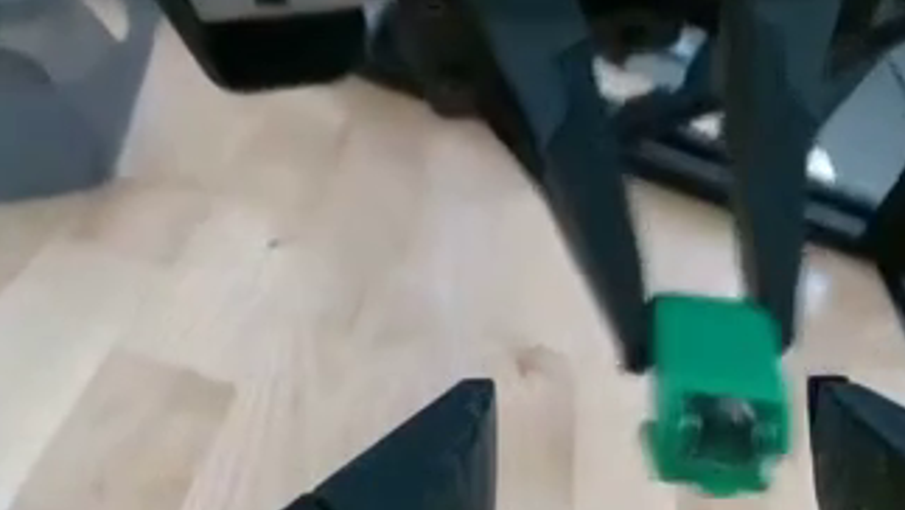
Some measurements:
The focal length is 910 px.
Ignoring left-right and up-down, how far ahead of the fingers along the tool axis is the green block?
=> 0.6 cm forward.
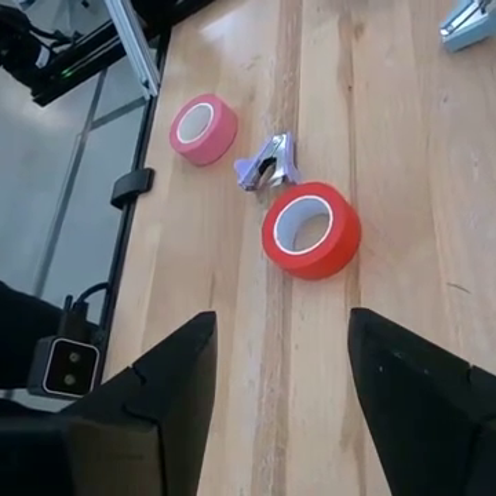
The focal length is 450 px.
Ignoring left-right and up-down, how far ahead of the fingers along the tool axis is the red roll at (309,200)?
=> 19.1 cm forward.
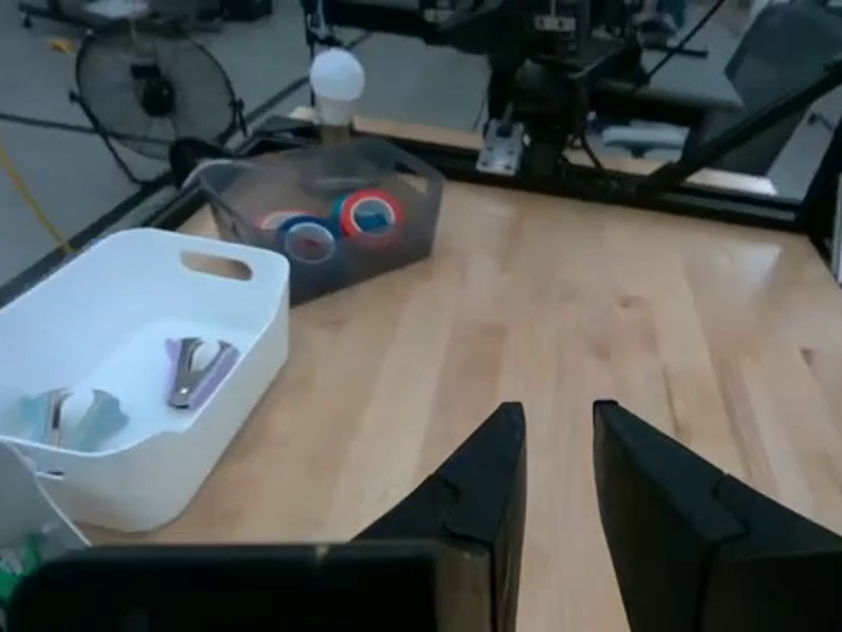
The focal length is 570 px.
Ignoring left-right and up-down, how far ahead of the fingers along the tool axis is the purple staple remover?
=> 25.7 cm forward.
